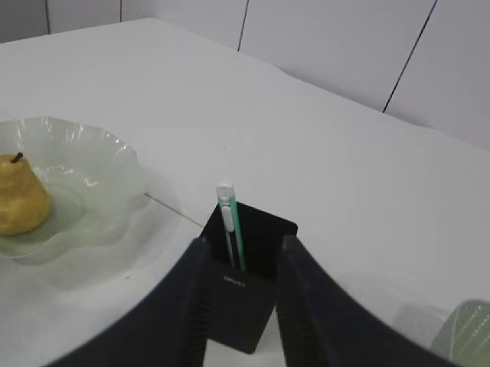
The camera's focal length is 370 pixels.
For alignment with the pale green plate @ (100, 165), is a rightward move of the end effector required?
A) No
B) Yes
A

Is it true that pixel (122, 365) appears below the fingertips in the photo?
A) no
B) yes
B

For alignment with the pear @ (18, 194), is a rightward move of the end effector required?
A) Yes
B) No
B

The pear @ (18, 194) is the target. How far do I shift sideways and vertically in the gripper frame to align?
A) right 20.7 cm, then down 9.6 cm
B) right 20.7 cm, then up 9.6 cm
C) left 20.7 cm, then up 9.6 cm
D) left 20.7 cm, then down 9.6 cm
D

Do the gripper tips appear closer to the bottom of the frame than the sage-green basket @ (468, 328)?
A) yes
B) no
B

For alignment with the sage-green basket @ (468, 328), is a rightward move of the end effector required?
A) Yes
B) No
A

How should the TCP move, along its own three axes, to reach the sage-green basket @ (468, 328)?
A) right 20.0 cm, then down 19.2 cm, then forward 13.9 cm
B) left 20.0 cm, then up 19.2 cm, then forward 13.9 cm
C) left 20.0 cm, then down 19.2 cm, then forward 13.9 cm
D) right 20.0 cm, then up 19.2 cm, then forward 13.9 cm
A

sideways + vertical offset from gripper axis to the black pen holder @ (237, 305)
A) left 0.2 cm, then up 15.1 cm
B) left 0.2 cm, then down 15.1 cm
B

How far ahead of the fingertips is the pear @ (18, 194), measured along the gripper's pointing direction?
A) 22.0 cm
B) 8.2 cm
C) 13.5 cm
A

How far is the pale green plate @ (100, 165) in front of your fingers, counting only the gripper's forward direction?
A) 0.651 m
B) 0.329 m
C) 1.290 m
B

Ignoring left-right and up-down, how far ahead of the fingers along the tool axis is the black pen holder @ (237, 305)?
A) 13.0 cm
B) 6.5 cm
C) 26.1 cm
A

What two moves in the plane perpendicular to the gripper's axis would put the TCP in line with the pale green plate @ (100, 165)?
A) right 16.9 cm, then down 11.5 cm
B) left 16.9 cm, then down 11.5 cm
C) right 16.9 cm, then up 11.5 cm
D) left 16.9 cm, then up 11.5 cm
B

